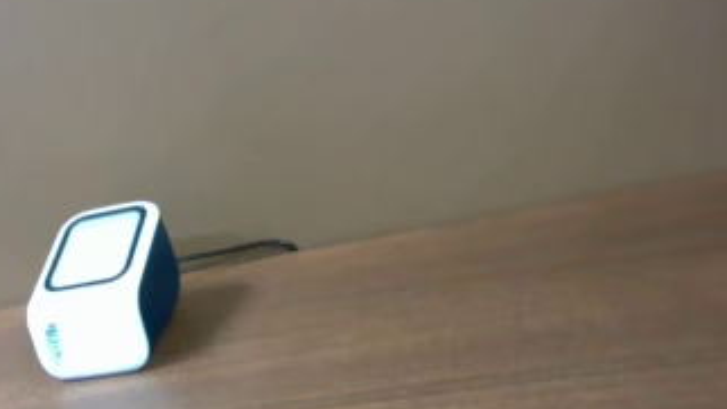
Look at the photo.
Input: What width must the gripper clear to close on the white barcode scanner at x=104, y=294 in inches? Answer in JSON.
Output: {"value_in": 4.5}
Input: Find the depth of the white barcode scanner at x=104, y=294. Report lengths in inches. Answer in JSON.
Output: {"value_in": 20.1}
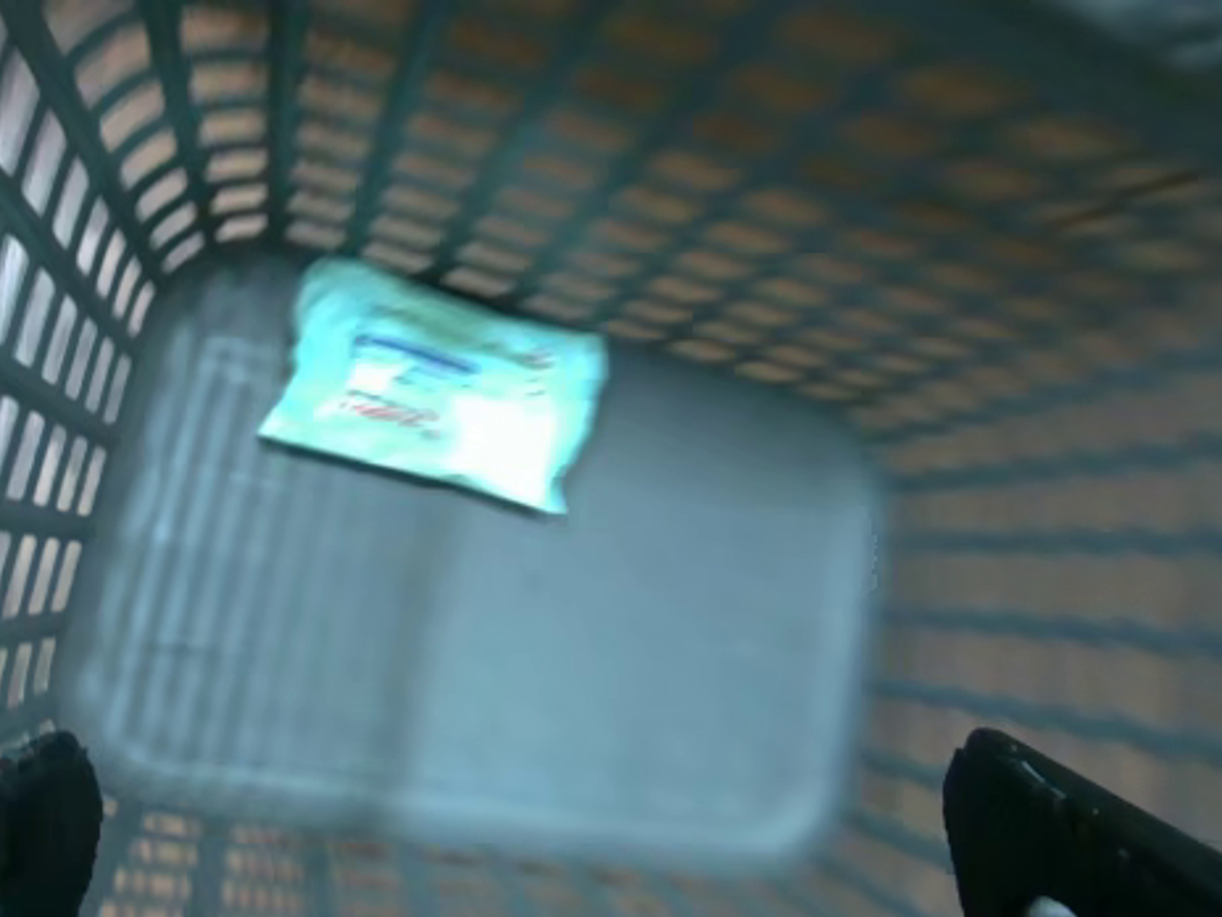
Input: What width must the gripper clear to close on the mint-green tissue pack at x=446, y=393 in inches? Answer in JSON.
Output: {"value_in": 3.0}
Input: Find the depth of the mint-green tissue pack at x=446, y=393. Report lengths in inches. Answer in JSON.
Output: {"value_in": 13.9}
